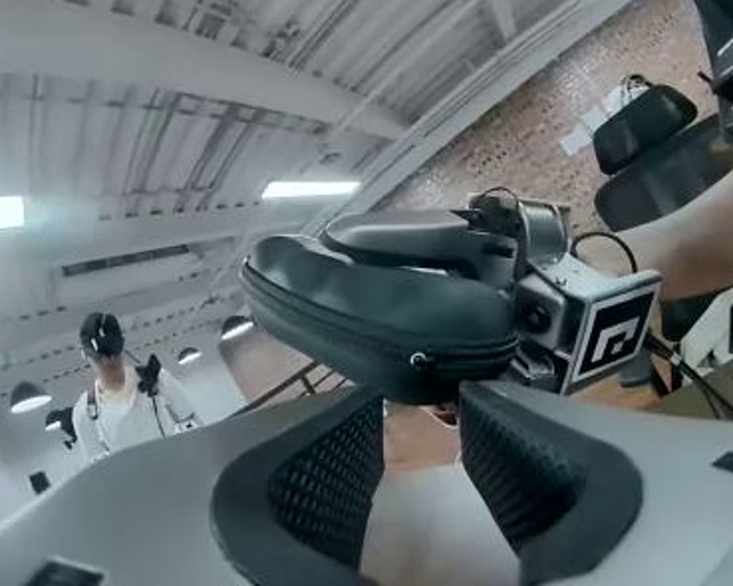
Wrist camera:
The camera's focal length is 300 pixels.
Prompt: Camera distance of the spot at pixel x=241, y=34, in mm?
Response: 1428 millimeters from the camera.

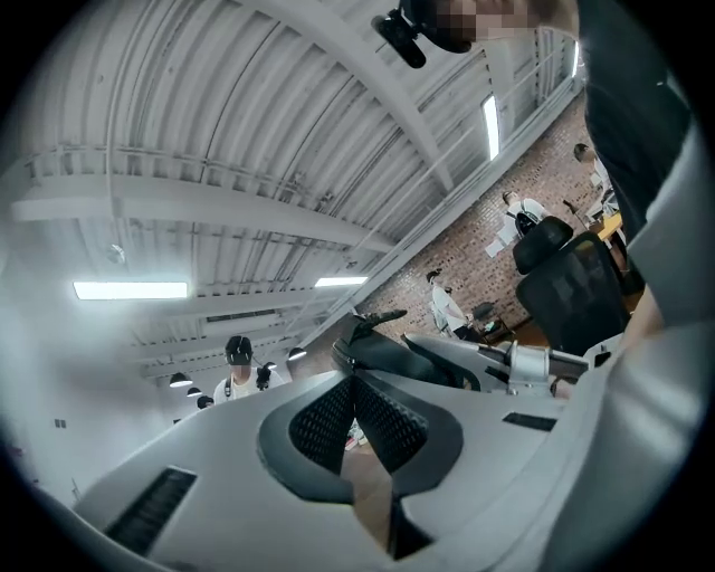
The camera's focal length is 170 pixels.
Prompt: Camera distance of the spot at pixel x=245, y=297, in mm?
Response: 2747 millimeters from the camera.

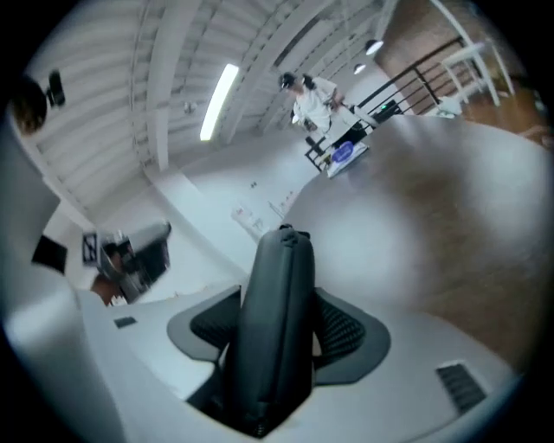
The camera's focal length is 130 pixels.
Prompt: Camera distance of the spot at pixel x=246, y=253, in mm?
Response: 2336 millimeters from the camera.

